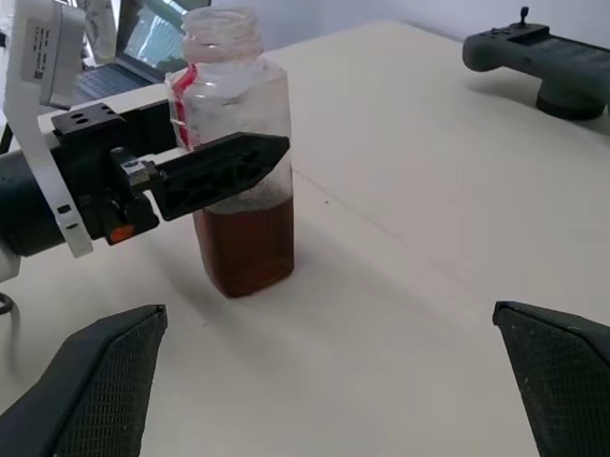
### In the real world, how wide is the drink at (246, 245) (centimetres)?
It measures about 5.9 cm.

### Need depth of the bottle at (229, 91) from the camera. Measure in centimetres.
24.3 cm from the camera.

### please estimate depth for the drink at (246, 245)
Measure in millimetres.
About 295 mm from the camera.

